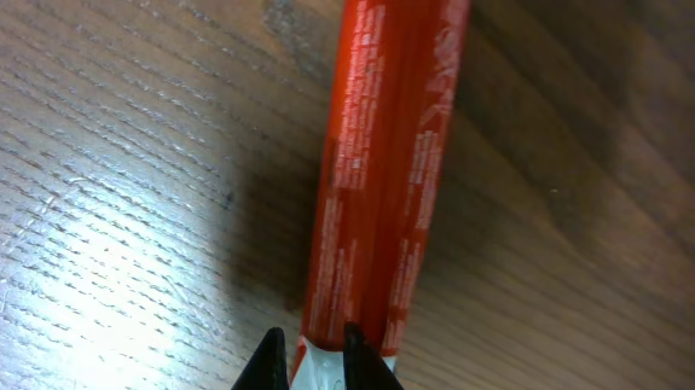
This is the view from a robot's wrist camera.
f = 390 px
lateral delta fingertips to the long red stick packet seen at (400,34)
Reply in plain English. The off-center distance of the long red stick packet seen at (400,34) from the gripper centerline is 21 mm right.
How far above or below the gripper's pointing line is the long red stick packet seen at (400,34) in the wrist camera image? Reply in plain English. From the hand camera's perspective, the long red stick packet seen at (400,34) is offset from the gripper centerline by 72 mm up.
I want to know how far the long red stick packet seen at (400,34) is from the camera. Reply in plain English. From where the picture was taken, the long red stick packet seen at (400,34) is about 84 mm away.
